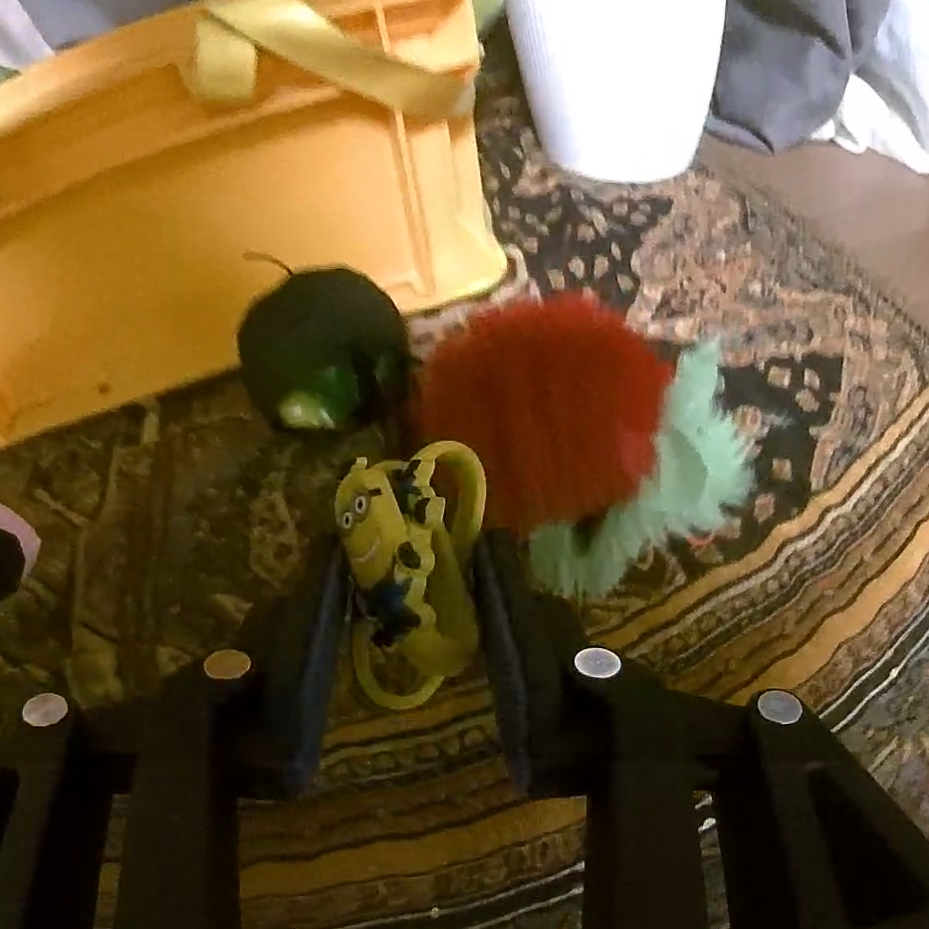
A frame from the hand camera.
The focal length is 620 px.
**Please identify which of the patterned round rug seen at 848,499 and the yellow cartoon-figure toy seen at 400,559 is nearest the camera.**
The yellow cartoon-figure toy

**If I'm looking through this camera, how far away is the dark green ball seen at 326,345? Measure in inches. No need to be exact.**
8 in

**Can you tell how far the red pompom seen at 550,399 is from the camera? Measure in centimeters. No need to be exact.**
16 cm

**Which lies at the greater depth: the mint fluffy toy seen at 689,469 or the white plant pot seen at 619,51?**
The white plant pot

